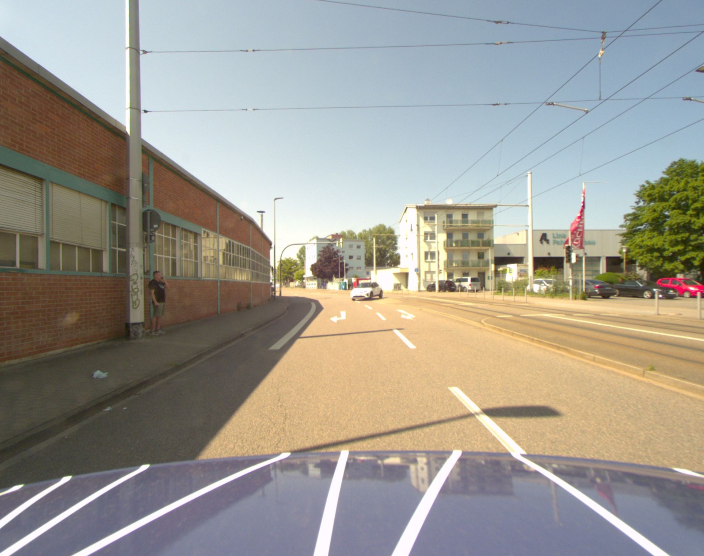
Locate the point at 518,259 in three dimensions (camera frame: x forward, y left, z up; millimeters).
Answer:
(49772, -24612, 2653)

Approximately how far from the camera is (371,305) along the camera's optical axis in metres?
23.4

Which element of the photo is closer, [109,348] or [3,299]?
[3,299]

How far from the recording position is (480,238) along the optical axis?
47283 millimetres

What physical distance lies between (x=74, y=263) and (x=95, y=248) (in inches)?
22.6

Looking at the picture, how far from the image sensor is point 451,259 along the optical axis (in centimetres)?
4550

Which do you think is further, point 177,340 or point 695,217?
point 695,217

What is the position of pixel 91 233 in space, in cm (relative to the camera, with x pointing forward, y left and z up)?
(735, 584, 100)

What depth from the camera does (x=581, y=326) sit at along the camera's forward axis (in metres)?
10.5

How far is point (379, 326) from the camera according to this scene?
12.4 m

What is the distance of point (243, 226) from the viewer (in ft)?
59.1

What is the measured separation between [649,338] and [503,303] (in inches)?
547

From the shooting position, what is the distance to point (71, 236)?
6.82 metres

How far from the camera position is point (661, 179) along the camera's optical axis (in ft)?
104

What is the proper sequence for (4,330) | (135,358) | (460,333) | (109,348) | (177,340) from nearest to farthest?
(4,330) < (135,358) < (109,348) < (177,340) < (460,333)

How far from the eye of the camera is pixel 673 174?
3167cm

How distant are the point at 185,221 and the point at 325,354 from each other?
745cm

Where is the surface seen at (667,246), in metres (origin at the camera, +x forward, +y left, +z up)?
(29.77, -27.56, 2.70)

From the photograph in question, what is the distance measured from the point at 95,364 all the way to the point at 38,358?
874mm

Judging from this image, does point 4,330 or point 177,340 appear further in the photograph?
point 177,340

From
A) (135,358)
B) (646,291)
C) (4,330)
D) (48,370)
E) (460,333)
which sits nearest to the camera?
(4,330)

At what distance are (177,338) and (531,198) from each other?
26.4 meters

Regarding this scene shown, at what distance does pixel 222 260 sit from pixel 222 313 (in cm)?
334
